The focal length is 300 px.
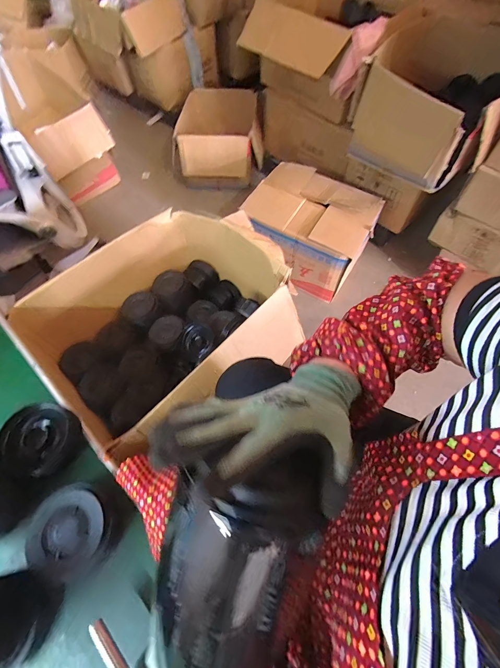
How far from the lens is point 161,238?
102.2cm

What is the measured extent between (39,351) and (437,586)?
3.116 ft

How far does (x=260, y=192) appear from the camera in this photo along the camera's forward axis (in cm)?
146.9

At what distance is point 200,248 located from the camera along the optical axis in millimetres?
1044

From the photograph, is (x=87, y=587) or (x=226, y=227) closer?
(x=87, y=587)

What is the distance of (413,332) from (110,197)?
2.36 metres

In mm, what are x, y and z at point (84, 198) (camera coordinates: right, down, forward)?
(-1164, -948, 2106)

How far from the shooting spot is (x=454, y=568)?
20.8 cm

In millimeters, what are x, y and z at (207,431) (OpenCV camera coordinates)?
(-32, 74, 228)

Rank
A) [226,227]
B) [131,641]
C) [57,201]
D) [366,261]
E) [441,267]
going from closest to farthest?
[441,267]
[131,641]
[226,227]
[57,201]
[366,261]

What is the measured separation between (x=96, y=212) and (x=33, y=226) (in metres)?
1.20

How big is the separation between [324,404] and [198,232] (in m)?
0.85

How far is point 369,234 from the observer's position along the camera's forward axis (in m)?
1.47

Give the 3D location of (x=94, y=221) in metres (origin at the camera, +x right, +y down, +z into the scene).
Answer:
(-1.148, -0.829, 2.208)

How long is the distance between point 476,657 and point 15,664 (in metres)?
0.58

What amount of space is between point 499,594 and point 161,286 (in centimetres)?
104.5

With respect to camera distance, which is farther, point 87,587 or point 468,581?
point 87,587

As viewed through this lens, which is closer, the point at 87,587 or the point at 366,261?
the point at 87,587

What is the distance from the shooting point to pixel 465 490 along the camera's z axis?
22.6 cm

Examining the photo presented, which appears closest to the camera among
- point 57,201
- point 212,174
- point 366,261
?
point 57,201

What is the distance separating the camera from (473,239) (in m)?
1.31

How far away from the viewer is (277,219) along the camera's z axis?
1.57 m

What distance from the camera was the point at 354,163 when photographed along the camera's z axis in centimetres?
160.2
